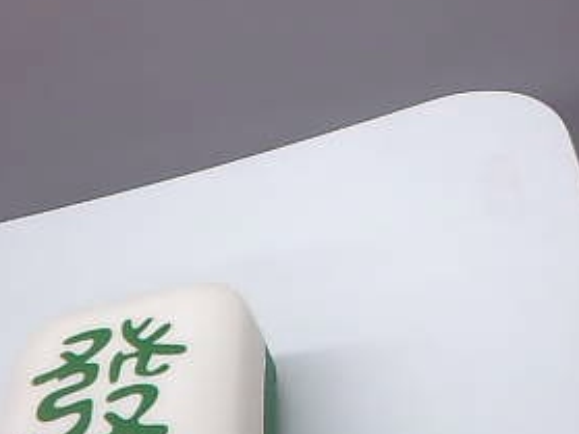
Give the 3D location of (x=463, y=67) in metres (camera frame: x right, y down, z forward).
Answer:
(0.157, -0.135, 0.841)

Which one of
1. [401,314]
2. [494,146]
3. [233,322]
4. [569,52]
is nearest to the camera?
[233,322]

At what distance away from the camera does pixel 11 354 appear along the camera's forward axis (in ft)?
1.405

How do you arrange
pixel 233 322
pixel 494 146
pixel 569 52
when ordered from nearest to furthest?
1. pixel 233 322
2. pixel 494 146
3. pixel 569 52

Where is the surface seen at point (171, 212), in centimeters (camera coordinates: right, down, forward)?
(-5.9, -0.2, 47.6)

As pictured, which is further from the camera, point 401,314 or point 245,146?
point 245,146

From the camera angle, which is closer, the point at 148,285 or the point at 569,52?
the point at 148,285

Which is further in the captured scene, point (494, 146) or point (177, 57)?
point (177, 57)

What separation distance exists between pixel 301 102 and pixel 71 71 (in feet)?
0.683

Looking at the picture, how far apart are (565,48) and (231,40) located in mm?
296

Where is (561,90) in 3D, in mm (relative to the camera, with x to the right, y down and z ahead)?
(250, -117, 855)

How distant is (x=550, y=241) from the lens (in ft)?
1.274

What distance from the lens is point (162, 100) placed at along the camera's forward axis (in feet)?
2.865

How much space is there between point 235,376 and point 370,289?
10.6 centimetres

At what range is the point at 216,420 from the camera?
29.1 cm

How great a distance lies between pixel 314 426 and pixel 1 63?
0.601 meters

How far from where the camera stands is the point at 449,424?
0.335m

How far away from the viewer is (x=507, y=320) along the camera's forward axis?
36.3cm

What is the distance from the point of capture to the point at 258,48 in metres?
0.832

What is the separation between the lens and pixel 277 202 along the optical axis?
1.505 feet

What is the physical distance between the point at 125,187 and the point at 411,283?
0.597 m

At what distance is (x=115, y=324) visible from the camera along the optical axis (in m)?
0.327

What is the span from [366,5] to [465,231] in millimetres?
435
